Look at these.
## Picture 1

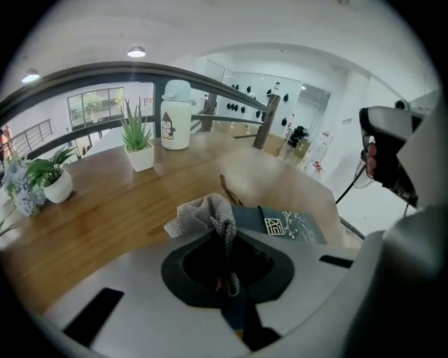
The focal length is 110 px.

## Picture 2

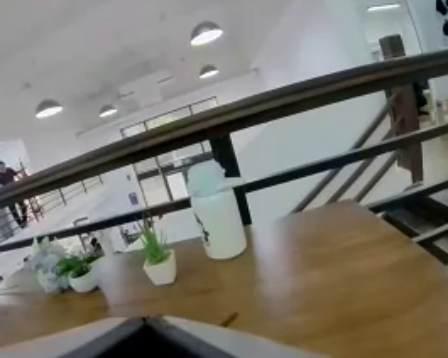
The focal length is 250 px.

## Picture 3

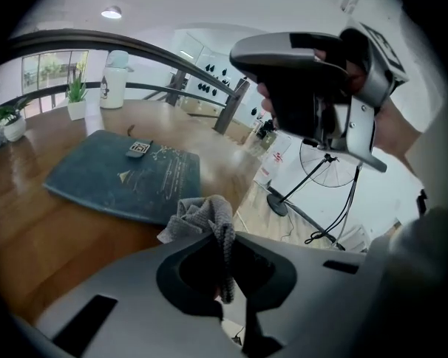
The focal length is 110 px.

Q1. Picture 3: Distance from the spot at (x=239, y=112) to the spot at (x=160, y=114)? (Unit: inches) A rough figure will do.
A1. approximately 137 inches

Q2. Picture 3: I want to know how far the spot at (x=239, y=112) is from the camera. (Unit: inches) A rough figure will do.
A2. approximately 125 inches

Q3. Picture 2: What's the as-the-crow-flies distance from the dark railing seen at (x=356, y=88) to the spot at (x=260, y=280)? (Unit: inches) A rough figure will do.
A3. approximately 23 inches

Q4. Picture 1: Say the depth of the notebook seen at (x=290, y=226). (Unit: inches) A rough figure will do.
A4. approximately 5 inches

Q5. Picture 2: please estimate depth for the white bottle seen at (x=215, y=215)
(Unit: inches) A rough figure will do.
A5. approximately 18 inches

